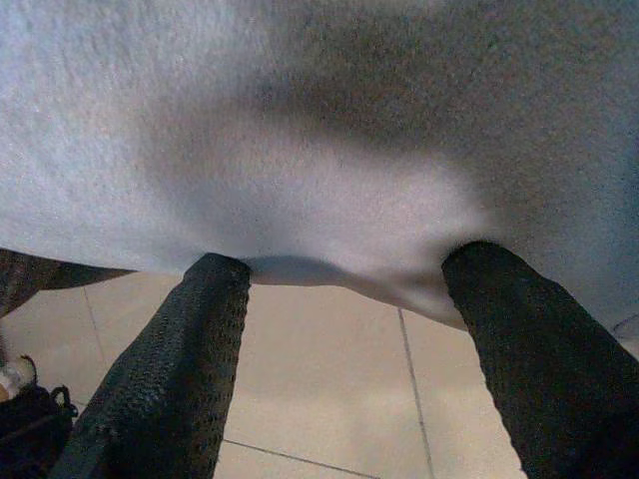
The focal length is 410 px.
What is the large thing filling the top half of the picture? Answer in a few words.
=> A greyish-blue piece of fabric
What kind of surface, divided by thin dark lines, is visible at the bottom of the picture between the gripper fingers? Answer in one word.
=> Floor
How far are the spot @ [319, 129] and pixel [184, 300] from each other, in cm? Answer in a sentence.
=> The vector from the spot @ [319, 129] to pixel [184, 300] has a length of 3.9 centimeters.
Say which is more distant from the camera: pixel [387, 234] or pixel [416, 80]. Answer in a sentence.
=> Of pixel [387, 234] and pixel [416, 80], the more remote from the camera is pixel [387, 234].
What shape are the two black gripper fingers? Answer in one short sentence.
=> They are long and taper to rounded tips.
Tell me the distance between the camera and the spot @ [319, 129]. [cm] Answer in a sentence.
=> The spot @ [319, 129] sits 6.3 centimeters from the camera.
